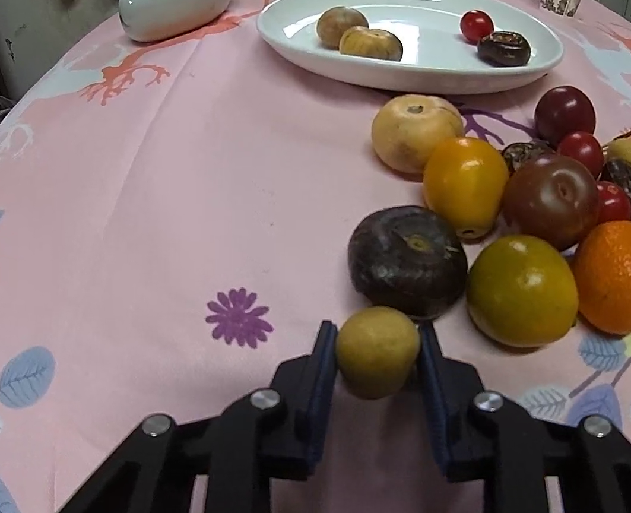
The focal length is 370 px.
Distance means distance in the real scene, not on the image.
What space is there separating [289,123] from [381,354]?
152mm

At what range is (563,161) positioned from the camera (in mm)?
112

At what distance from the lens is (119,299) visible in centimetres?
14.4

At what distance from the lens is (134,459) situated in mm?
62

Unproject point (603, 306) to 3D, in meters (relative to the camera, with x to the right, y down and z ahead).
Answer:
(0.103, 0.020, 0.101)

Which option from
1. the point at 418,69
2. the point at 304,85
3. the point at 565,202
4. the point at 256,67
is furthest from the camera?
the point at 256,67

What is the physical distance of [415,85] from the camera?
0.190 m

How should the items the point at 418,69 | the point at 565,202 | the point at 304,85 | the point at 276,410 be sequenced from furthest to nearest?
the point at 304,85 → the point at 418,69 → the point at 565,202 → the point at 276,410

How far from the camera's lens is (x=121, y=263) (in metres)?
0.155

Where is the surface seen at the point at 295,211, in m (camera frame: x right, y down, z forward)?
(-0.009, -0.021, 0.167)

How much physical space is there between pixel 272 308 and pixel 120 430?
0.079 metres

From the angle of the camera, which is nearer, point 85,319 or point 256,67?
point 85,319

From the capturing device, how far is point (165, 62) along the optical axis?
0.916 feet

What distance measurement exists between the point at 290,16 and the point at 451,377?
12.69 inches

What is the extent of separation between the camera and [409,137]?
15.6 centimetres

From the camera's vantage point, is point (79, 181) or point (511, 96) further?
point (511, 96)

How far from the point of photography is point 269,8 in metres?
0.265

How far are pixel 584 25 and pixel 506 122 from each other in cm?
35.5

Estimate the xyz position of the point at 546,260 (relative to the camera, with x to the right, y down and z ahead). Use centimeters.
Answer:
(7.5, 0.2, 10.2)

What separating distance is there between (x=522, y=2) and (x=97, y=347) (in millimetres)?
585

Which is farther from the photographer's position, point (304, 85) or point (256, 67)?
point (256, 67)

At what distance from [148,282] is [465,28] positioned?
305 mm

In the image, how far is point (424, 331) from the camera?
4.41 inches
